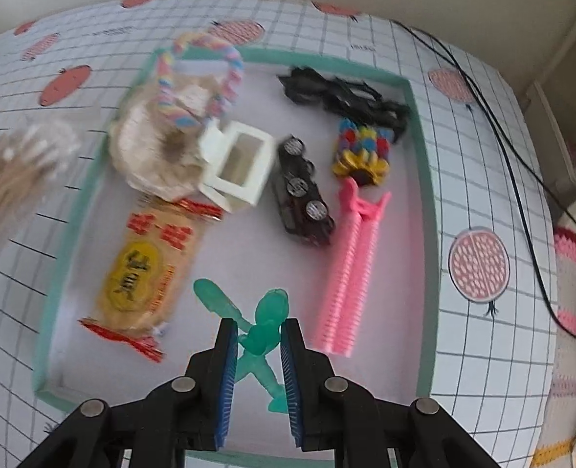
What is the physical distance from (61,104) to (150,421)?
1.072 ft

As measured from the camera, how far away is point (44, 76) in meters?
0.250

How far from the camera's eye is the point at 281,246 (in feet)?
0.628

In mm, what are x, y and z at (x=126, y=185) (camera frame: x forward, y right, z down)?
(196, -117, -37)

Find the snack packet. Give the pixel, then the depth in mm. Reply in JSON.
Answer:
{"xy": [143, 276], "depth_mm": 152}

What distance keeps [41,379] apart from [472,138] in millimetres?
414

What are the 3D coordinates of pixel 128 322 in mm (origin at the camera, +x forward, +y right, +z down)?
(145, -88, 49)

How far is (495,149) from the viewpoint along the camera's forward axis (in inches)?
10.07

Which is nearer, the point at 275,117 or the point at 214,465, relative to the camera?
the point at 214,465

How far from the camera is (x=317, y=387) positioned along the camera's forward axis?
3.03 inches

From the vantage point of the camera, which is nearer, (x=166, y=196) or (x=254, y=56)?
(x=166, y=196)

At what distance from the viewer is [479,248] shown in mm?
212

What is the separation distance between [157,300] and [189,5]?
0.386m

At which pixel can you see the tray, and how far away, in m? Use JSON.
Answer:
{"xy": [421, 178], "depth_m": 0.202}

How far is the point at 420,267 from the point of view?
0.620ft

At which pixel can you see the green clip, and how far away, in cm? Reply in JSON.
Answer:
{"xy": [262, 329], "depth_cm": 12.4}

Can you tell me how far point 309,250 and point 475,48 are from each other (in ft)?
1.503

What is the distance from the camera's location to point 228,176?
0.580ft

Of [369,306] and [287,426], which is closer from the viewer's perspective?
[287,426]

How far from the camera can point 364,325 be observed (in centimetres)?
18.0
